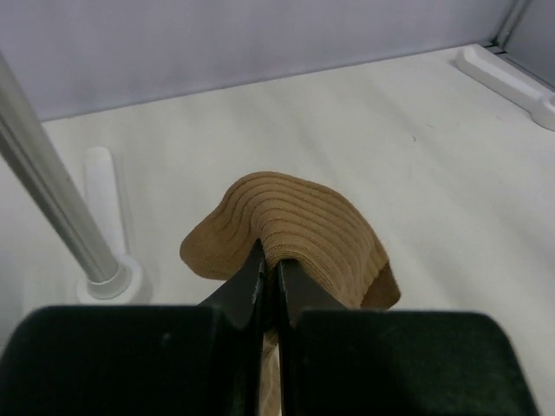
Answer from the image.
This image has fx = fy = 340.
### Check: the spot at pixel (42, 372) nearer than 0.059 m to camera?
yes

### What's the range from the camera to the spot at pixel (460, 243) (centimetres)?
The camera is 35 cm from the spot at pixel (460, 243).

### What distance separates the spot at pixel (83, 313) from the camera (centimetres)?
Roughly 3 cm from the viewpoint.

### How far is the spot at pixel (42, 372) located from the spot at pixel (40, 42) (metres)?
About 0.53 m.

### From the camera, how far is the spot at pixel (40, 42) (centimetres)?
Close to 42 cm.

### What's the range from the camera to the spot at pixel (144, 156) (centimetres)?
It's about 42 cm away.

